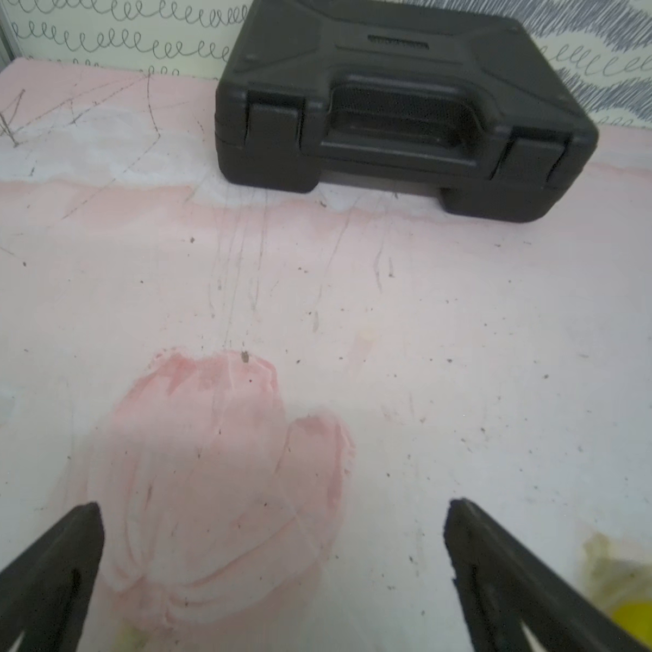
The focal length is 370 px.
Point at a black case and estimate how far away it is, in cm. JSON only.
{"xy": [362, 87], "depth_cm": 23.7}
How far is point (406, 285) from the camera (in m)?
0.222
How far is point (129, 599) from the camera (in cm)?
13.1
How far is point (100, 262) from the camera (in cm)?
21.8
